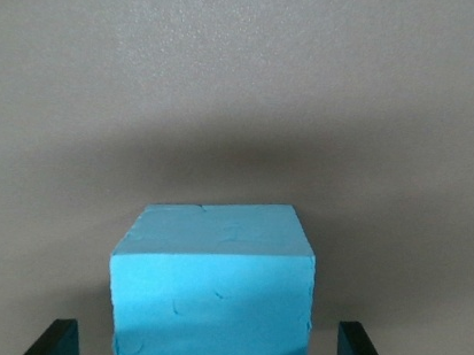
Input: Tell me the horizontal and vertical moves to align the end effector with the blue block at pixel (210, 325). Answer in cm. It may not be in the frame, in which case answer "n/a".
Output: right by 0.2, up by 1.7
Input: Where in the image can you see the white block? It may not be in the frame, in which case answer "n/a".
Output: n/a
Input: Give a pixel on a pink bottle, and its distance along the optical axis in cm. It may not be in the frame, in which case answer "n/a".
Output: n/a
